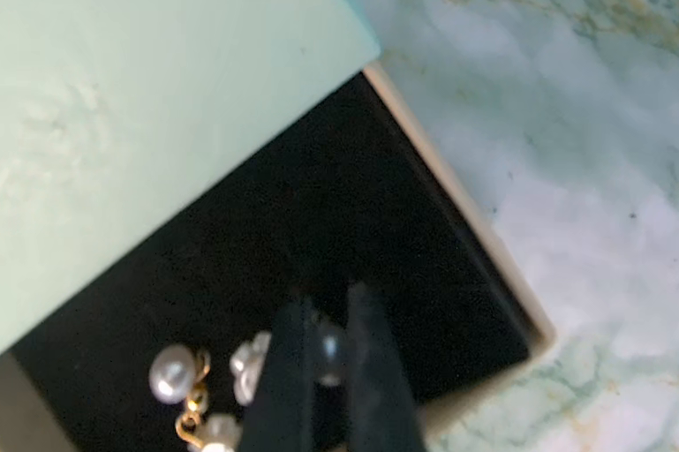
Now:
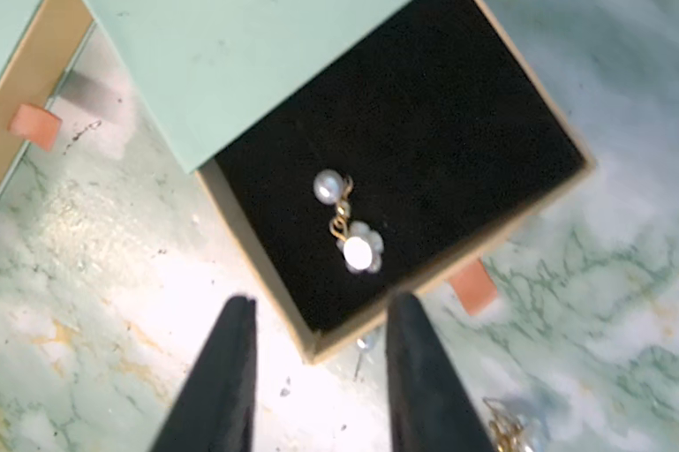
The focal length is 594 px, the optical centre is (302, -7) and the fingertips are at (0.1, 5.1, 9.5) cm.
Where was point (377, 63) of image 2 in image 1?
[243, 198]
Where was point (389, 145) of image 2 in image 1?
[261, 307]
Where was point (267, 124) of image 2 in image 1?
[71, 308]
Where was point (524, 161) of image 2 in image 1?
[451, 345]
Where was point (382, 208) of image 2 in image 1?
[253, 389]
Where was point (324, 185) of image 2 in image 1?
[165, 377]
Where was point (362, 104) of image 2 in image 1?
[221, 251]
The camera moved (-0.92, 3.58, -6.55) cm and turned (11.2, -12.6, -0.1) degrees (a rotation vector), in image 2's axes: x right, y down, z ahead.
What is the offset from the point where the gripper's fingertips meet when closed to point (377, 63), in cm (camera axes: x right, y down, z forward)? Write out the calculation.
In image 1: (243, 198)
Lens distortion: small
Corrected for the turn = (243, 198) rotated by (-11.2, 12.6, 0.1) degrees = (375, 340)
Parallax in y = 340 - 63 = 277 px
Pixels from centre = 340 - (-7) = 347 px
Depth = (focal length × move down - pixels from centre × move ahead) / parallax = (594 × 3.58 - 347 × (-6.55)) / 277 = (2126.52 - (-2272.85)) / 277 = 4399.37 / 277 = 15.9 cm
Right of the camera = (x - centre x) × depth / focal length = (377 - 302) × 15.9 / 594 = 2.0 cm
Down from the camera = (y - centre y) × depth / focal length = (63 - (-7)) × 15.9 / 594 = 1.9 cm
Offset = (right, down, depth) - fingertips = (2.0, 1.9, 15.9) - (0.1, 5.1, 9.5) = (1.9, -3.2, 6.4) cm
Is that point where the fingertips would close? no
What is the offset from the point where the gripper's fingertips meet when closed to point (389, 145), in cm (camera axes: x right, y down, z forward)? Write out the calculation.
In image 1: (261, 307)
Lens distortion: small
Corrected for the turn = (261, 307) rotated by (-11.2, 12.6, 0.1) degrees = (396, 480)
Parallax in y = 480 - 145 = 335 px
Pixels from centre = 480 - (-7) = 487 px
Depth = (focal length × move down - pixels from centre × move ahead) / parallax = (594 × 3.58 - 487 × (-6.55)) / 335 = (2126.52 - (-3189.85)) / 335 = 5316.37 / 335 = 15.9 cm
Right of the camera ≈ 2.3 cm
Down from the camera ≈ 3.8 cm
Offset = (right, down, depth) - fingertips = (2.3, 3.8, 15.9) - (0.1, 5.1, 9.5) = (2.2, -1.3, 6.4) cm
Is that point where the fingertips would close? no
